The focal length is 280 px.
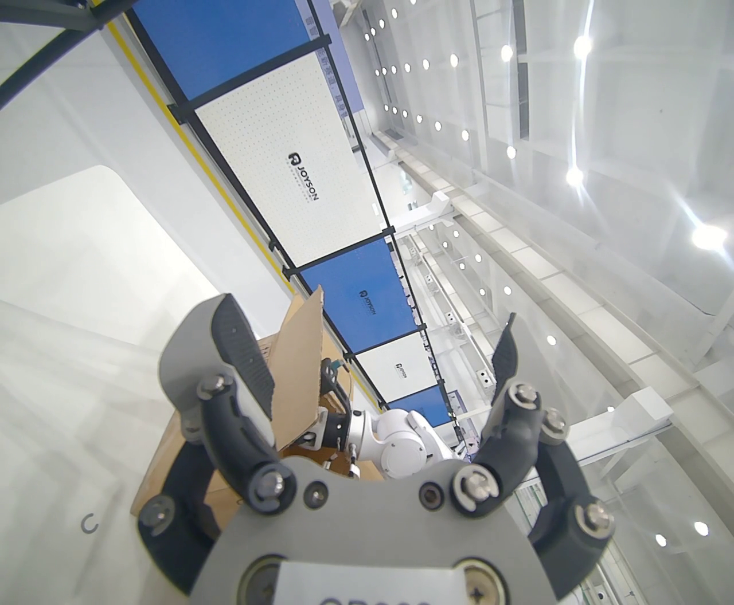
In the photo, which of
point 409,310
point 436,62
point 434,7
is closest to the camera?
point 409,310

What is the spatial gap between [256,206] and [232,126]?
63.3 centimetres

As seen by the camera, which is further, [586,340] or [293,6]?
[586,340]

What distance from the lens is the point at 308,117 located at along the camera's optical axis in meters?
2.04

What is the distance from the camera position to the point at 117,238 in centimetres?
40.3

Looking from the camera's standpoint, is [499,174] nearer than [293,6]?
No

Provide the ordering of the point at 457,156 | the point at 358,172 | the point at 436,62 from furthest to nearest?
the point at 457,156 → the point at 436,62 → the point at 358,172

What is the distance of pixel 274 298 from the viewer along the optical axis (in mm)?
2464

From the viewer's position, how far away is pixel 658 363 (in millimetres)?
4251

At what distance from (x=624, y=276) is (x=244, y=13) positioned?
5.73m

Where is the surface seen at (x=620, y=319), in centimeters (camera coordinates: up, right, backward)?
(-31.2, 445.3, -473.0)

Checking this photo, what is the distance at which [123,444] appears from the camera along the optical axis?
1.015 ft

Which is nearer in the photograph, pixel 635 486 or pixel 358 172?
pixel 358 172

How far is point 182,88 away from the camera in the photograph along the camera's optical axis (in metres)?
1.80

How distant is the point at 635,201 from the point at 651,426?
356.1 centimetres

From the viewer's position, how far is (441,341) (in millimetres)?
6908

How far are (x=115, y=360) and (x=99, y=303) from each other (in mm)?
79

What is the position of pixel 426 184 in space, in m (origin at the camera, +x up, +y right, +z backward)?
(3.233, 1.457, -7.441)

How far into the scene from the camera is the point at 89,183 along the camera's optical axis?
0.38 meters

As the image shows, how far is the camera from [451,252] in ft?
26.17

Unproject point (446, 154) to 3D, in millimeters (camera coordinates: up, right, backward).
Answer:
(3829, 1891, -6991)

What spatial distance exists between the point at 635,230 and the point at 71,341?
17.681ft

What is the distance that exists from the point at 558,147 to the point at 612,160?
91.9 cm
